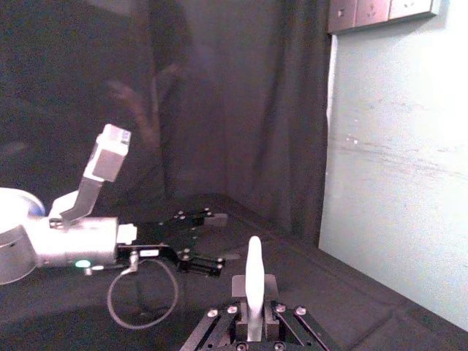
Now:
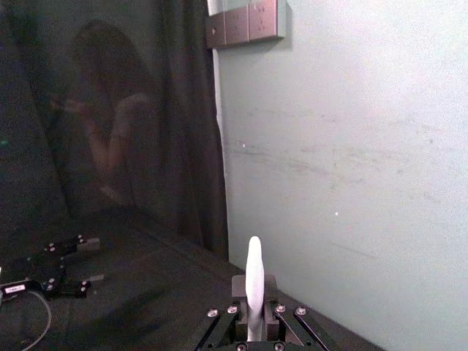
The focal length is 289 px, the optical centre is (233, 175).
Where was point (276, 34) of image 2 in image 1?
[429, 10]
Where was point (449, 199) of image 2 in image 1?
out of view
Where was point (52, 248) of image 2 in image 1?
[182, 217]
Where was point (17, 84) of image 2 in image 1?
[142, 56]
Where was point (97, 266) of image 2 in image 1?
[203, 249]
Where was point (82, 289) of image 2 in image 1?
[219, 266]
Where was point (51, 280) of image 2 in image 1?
[186, 250]
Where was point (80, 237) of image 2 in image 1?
[207, 210]
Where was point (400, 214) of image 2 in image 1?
out of view
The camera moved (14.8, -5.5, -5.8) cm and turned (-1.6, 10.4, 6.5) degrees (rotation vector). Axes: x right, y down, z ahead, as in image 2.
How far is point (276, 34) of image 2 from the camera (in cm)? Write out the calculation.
In image 1: (429, 10)
Lens distortion: small
Corrected for the turn = (429, 10) rotated by (1.6, -10.4, -6.5) degrees = (345, -2)
Disparity in x = 345 - 276 = 69 px
Pixels from centre = 345 - 233 = 112 px
Depth = (focal length · move right - pixels from centre · move ahead) / disparity = (289 · 14.8 - 112 · (-5.8)) / 69 = (4277.2 - (-649.6)) / 69 = 4926.8 / 69 = 71.4 cm
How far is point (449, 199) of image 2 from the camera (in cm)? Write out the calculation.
In image 1: out of view, so can't triangulate
Depth ≈ 56.8 cm
